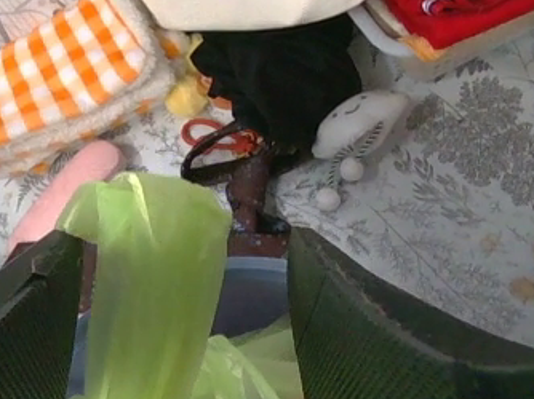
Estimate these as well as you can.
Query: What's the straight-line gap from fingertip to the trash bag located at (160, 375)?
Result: 0.033 meters
